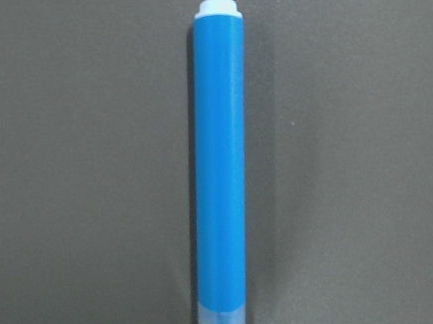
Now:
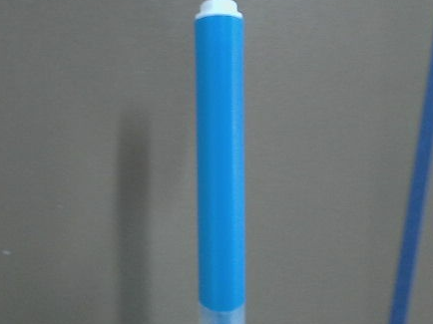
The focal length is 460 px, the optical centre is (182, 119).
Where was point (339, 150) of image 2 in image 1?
out of view
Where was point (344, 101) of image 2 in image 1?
out of view
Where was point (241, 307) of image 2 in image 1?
moved
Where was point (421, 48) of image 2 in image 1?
out of view
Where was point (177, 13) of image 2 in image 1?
out of view
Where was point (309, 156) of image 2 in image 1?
out of view
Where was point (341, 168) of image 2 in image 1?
out of view
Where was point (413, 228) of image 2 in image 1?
out of view
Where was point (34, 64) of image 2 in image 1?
out of view
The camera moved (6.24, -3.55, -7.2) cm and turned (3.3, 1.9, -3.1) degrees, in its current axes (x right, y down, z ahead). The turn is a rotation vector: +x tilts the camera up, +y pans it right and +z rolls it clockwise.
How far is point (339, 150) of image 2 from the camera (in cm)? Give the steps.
In image 1: out of view, so can't triangulate
Estimated depth ~ 24.0 cm
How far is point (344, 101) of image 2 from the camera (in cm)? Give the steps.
In image 1: out of view, so can't triangulate
Estimated depth ~ 24.1 cm
